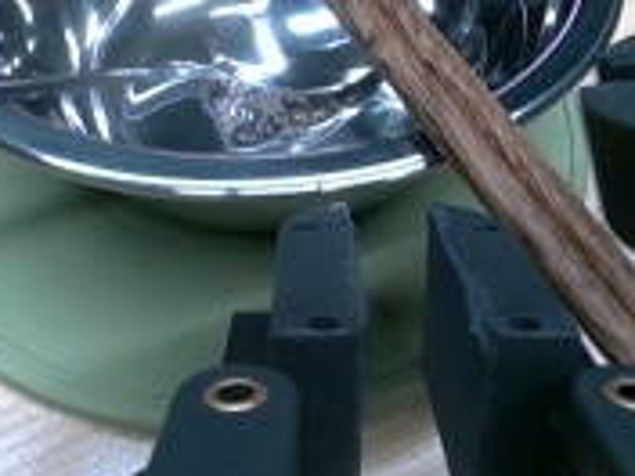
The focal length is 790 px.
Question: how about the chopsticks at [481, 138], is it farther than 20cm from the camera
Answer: no

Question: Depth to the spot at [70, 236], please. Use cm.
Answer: 16.3cm

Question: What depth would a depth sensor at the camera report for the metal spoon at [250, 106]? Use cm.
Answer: 17.4cm

